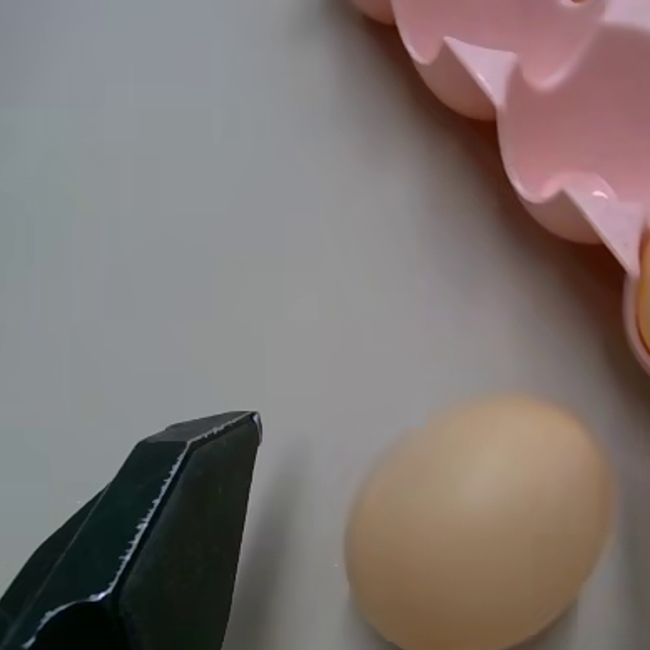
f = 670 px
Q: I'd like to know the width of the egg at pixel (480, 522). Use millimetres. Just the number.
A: 44
